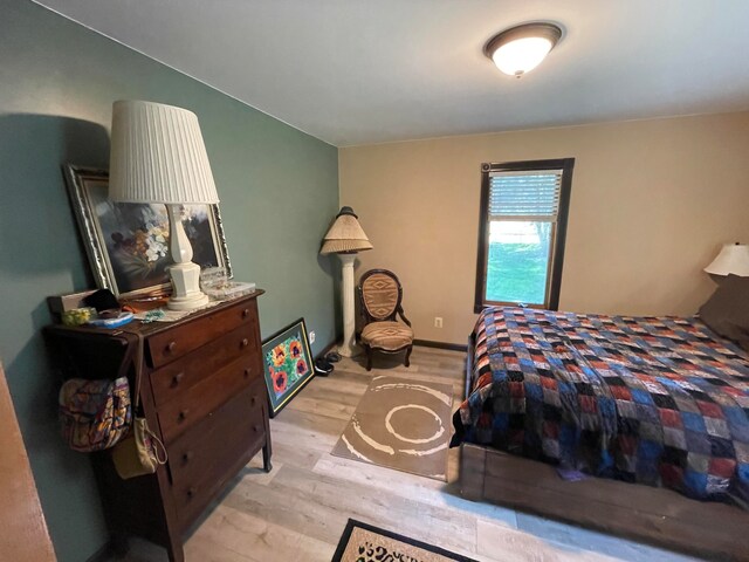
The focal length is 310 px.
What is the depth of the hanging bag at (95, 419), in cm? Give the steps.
Edge pixels: (94, 380), (94, 452)
Physical span ≈ 25.0 cm
Span in the image = 452 - 380 = 72 px
Distance = focal length · physical span / span in the image = 310 · 25.0 / 72 = 107.6 cm
